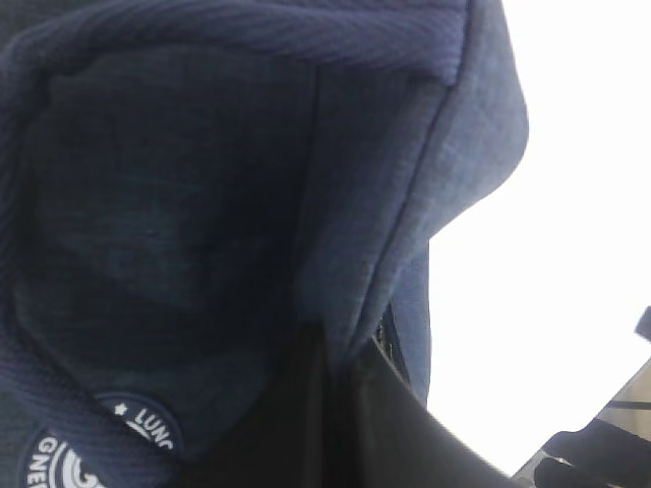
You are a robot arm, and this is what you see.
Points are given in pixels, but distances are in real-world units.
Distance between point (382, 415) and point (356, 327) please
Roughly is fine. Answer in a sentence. A straight line from point (382, 415) to point (356, 327) would be 3 centimetres long.
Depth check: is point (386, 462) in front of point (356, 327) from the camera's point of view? Yes.
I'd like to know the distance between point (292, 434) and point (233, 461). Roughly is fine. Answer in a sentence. A straight line from point (292, 434) to point (233, 461) would be 1 centimetre long.
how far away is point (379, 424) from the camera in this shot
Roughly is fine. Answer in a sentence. Point (379, 424) is at a depth of 8 centimetres.
